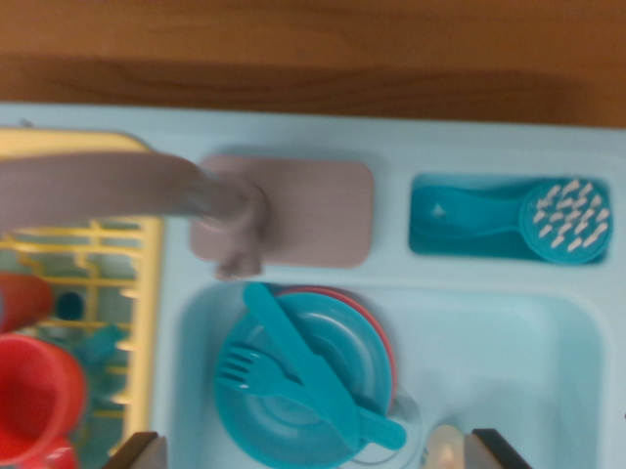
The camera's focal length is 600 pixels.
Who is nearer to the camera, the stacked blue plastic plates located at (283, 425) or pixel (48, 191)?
pixel (48, 191)
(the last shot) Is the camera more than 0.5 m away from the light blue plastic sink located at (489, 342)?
nope
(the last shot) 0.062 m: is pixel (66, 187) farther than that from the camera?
yep
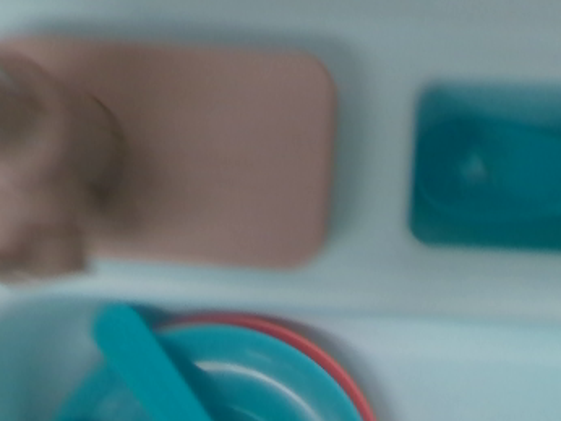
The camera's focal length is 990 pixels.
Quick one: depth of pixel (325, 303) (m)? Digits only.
0.233
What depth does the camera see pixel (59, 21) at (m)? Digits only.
0.236
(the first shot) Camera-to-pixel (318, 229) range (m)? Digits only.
0.266
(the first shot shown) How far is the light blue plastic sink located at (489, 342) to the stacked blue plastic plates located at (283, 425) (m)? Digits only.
0.125
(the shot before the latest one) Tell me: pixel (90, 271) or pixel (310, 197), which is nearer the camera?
pixel (310, 197)
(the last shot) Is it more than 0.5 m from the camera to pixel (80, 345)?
nope
